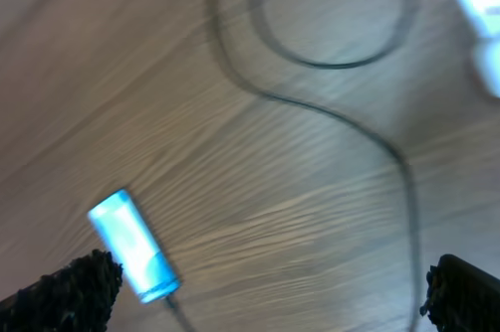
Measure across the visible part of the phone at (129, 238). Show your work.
Physical size ≈ 15.9 cm
Edge pixels: (104, 198), (165, 296)
Size in pixels = √((165 - 104)² + (296 - 198)²) = 115 px
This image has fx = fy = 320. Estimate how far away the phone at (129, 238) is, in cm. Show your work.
Distance = focal length × physical size / size in pixels = 320 × 15.9 / 115 = 44.2 cm
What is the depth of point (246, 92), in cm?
35.5
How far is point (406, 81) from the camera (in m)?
0.30
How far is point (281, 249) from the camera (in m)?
0.38
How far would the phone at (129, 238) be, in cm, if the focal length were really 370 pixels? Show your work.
Distance = focal length × physical size / size in pixels = 370 × 15.9 / 115 = 51.2 cm
